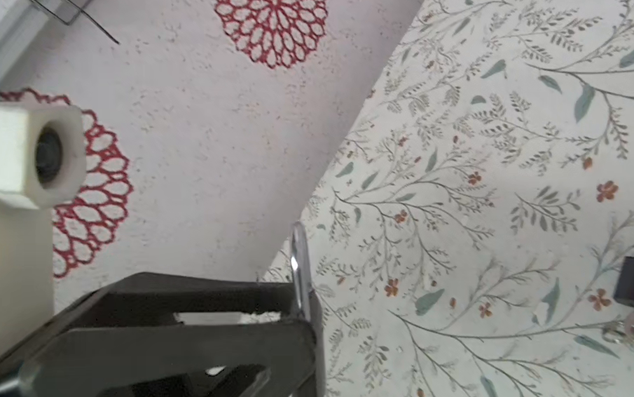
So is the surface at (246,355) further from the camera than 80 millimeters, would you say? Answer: Yes
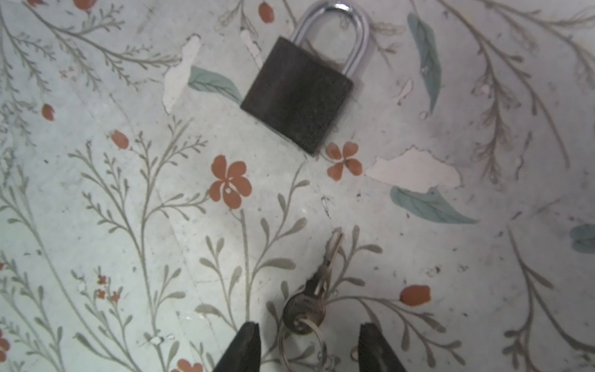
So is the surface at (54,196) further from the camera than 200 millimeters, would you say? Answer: No
